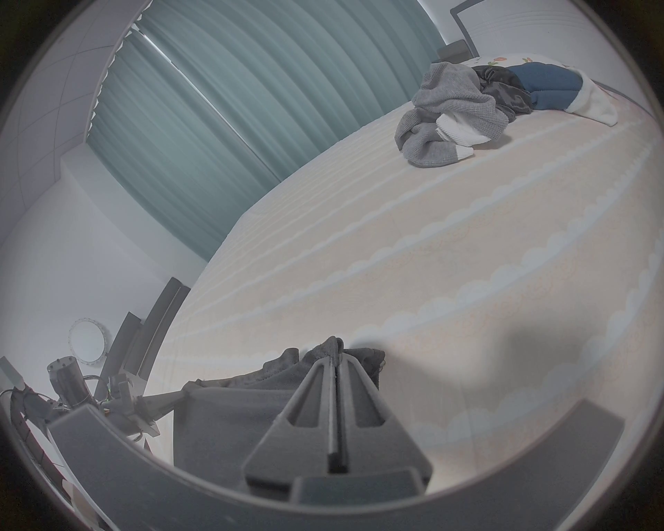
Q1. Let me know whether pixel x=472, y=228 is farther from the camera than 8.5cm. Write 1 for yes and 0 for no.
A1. 1

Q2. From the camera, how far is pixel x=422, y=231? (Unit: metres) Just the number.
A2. 0.17

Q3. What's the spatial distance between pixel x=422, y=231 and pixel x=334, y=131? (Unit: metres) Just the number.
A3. 1.38

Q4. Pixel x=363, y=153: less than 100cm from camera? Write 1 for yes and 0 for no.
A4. 1

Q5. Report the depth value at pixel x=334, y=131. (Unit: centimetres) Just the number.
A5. 114

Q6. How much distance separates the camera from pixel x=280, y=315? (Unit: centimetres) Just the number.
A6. 22

